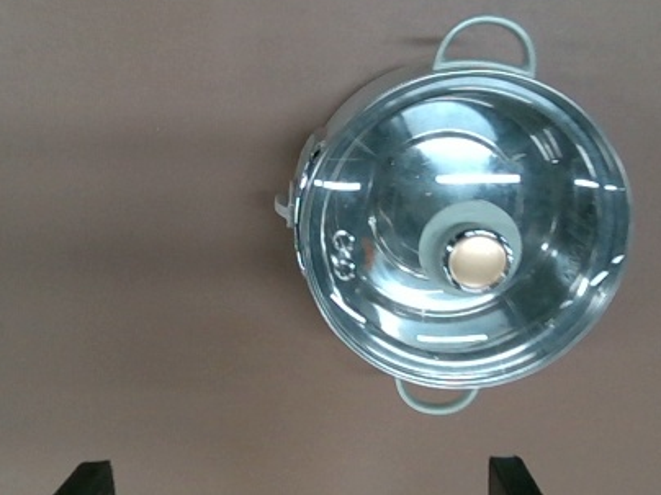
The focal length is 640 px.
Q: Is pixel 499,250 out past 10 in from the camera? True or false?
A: true
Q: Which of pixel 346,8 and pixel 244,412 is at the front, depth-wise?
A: pixel 346,8
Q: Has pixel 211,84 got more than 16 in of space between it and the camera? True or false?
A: true
